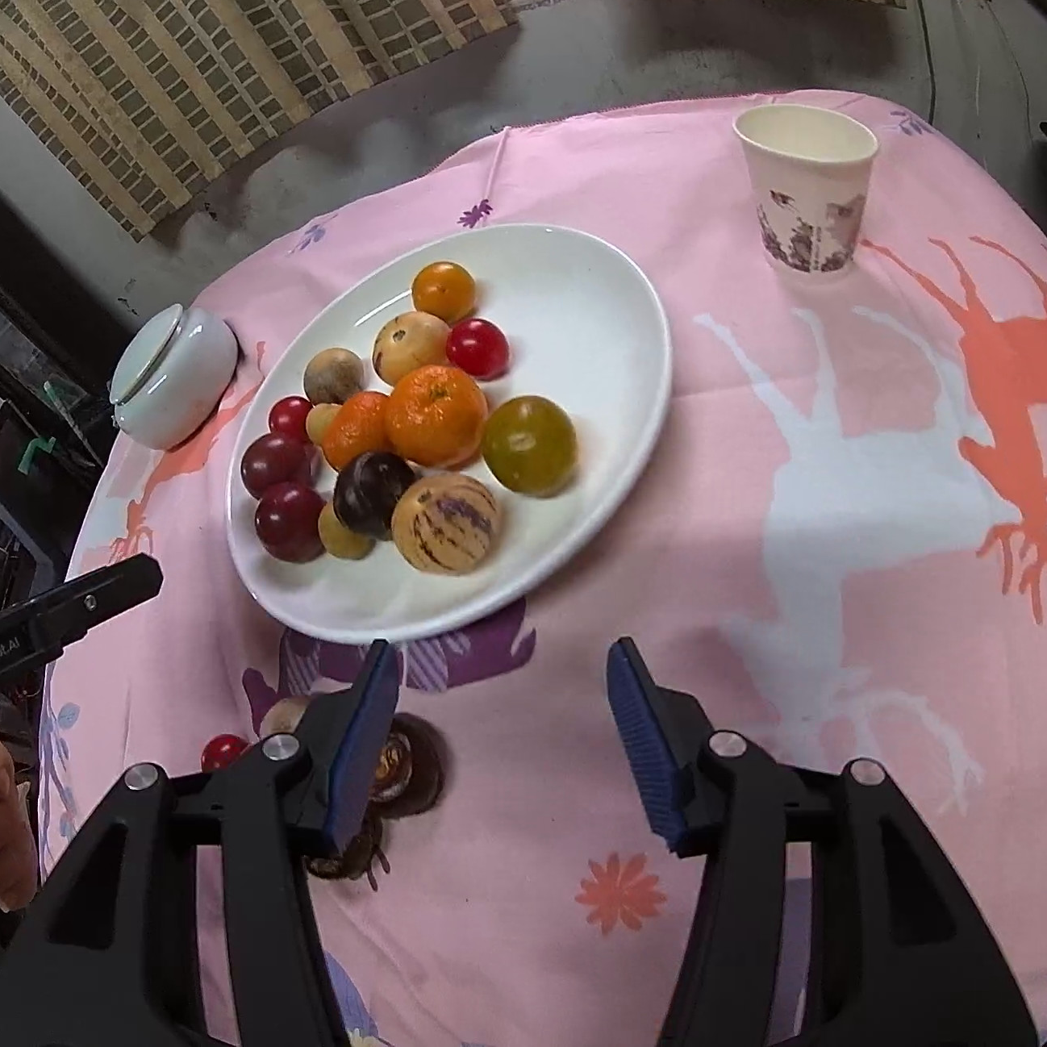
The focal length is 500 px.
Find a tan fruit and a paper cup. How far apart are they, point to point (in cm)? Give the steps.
Tan fruit: at (410, 342), depth: about 24.5 cm
Paper cup: at (809, 160), depth: about 13.3 cm
Difference in the image plane: about 18.3 cm
Depth difference = 24.5 - 13.3 = 11.2 cm
Total distance = sqrt(difference in the image plane^2 + depth difference^2) = sqrt(18.3^2 + 11.2^2) = 21.5 cm
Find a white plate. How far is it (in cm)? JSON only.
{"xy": [581, 316], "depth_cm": 24.3}
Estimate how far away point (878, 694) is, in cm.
13.1
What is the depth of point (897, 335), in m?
0.169
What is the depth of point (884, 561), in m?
0.146
